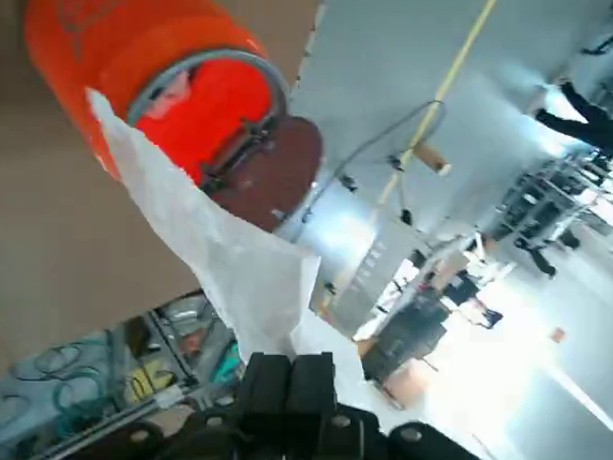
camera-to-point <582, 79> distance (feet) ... 12.8
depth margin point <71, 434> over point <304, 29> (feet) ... 5.7
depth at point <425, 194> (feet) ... 11.2
